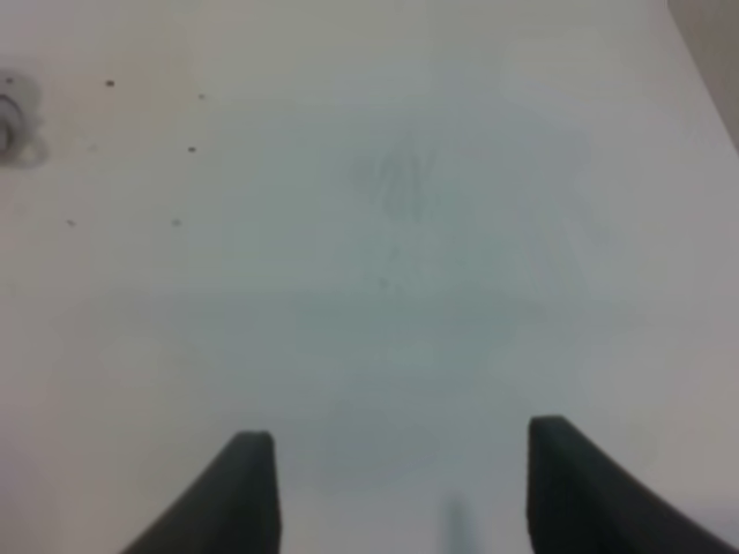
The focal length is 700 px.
### Is the spot at pixel 19,489 further away from the camera than the spot at pixel 606,290? Write 1 for yes and 0 for no.
0

### How far apart are the spot at pixel 19,489 and the spot at pixel 253,390 in real space, point to point?
5.1 inches.

### Measure the straight-line distance from the spot at pixel 603,377 to the spot at pixel 194,388.
9.4 inches.

### Please tell me the depth of the spot at pixel 315,487 as seen from the camera.
15.0 inches.

